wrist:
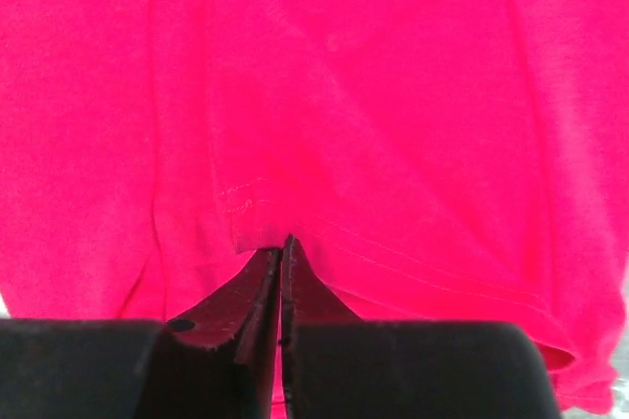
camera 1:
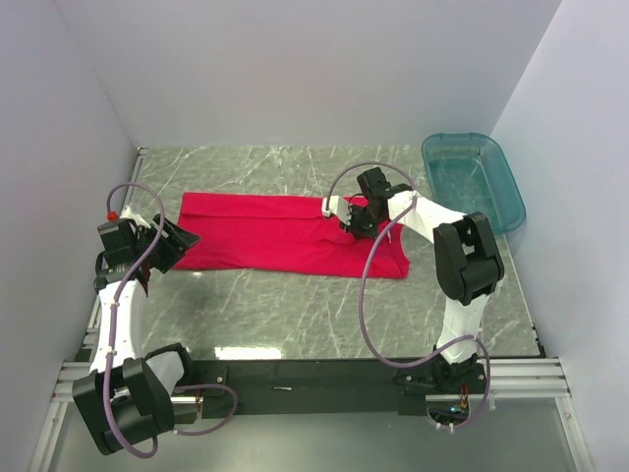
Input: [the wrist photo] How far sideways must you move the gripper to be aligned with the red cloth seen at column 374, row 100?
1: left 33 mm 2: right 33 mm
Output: 2: right 33 mm
